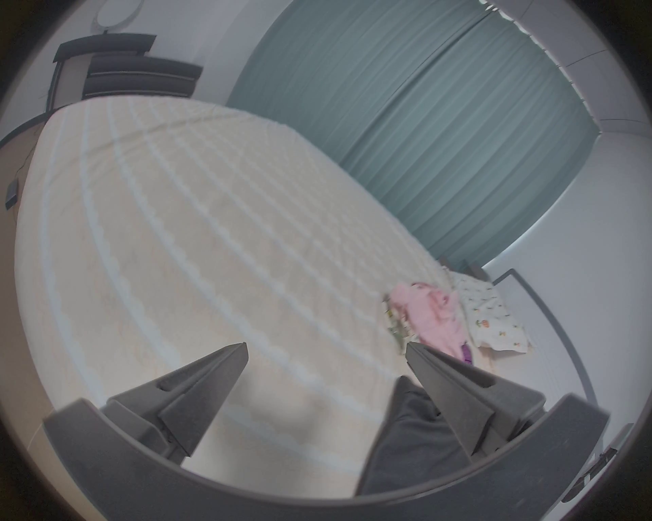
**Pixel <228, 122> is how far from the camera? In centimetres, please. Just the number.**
53.0

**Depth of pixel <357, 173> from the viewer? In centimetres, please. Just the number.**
143.7

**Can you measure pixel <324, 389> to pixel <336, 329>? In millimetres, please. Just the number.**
93

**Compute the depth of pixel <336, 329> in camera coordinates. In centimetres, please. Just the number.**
26.1

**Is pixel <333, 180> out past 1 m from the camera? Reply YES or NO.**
NO

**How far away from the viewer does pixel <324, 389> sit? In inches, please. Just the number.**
7.4

